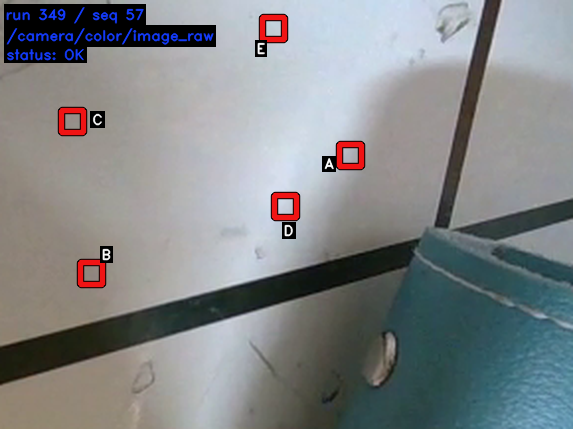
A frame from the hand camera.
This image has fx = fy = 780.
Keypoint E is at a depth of 3.1 in.
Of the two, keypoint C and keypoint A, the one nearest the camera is keypoint C.
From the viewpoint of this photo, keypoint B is 2.8 in away.
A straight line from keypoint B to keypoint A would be 1.4 in long.
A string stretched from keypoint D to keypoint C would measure 1.2 in.
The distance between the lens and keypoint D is 3.5 in.
